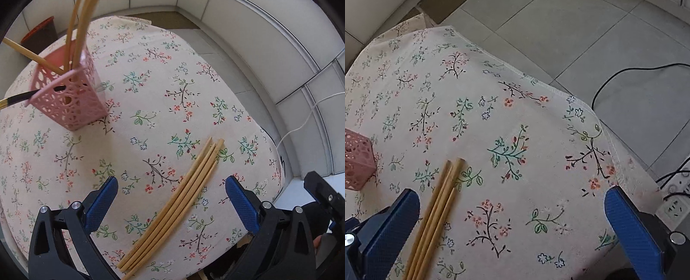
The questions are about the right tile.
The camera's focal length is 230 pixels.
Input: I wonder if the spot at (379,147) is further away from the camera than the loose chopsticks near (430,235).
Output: Yes.
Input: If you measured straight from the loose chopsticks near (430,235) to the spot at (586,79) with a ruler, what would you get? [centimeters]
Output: 45.1 centimeters.
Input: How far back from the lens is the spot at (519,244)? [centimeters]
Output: 19.3 centimeters.
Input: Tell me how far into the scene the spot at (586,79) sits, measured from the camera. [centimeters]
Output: 50.7 centimeters.
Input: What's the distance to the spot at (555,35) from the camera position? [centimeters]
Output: 58.2 centimeters.
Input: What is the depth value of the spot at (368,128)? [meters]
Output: 0.354 meters.
